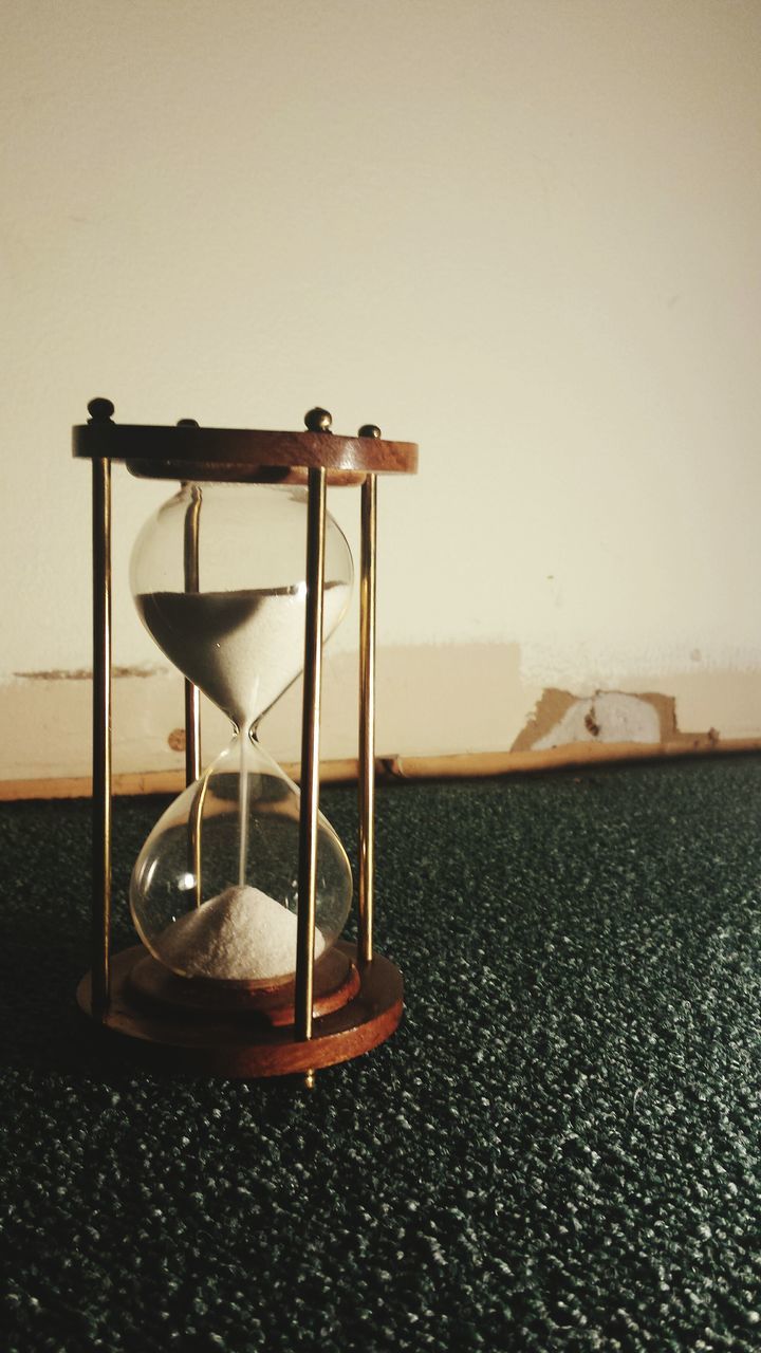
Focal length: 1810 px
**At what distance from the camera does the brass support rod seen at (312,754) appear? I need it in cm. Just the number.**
44

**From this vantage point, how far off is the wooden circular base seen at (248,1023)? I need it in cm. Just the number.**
45

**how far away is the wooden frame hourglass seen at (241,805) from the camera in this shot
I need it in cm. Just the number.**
47

